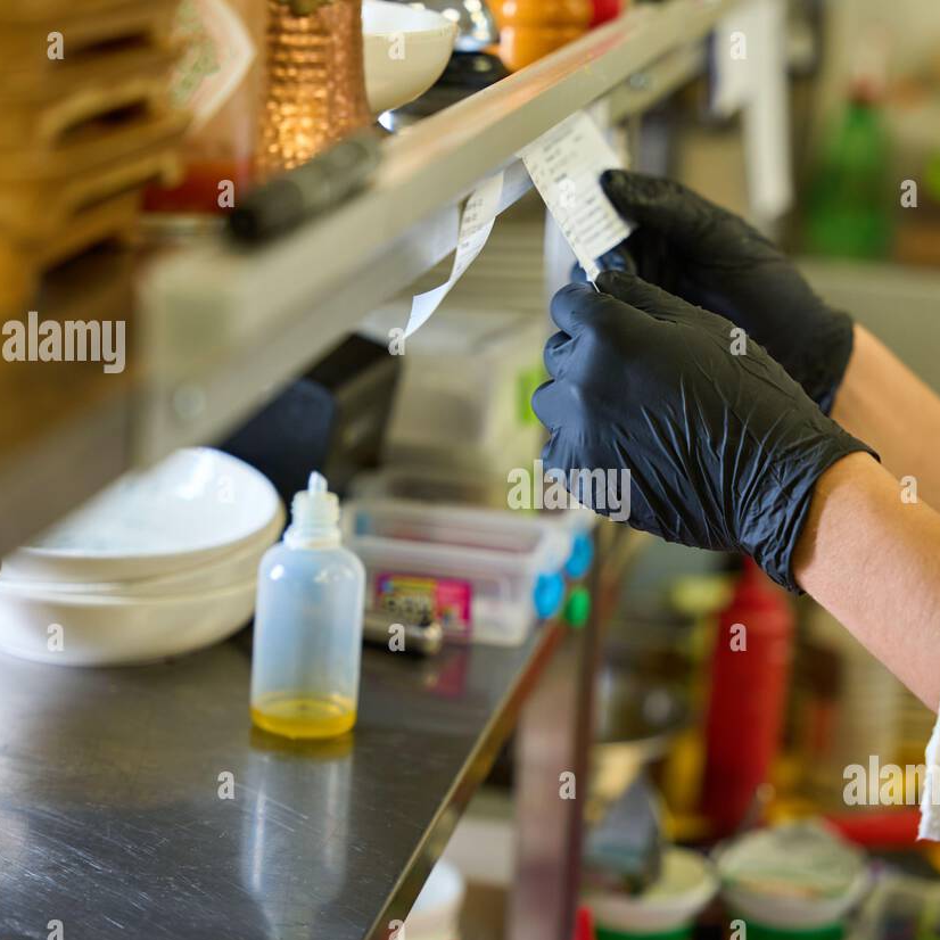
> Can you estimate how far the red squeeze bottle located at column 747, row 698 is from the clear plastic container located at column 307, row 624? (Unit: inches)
34.1
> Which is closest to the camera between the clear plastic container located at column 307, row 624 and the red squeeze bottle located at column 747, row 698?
clear plastic container
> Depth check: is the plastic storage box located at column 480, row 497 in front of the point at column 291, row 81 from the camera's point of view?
Nope.
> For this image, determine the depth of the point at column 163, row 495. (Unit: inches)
47.9
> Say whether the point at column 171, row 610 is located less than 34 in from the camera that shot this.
Nope.
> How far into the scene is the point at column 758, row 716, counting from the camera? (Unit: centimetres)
193.5
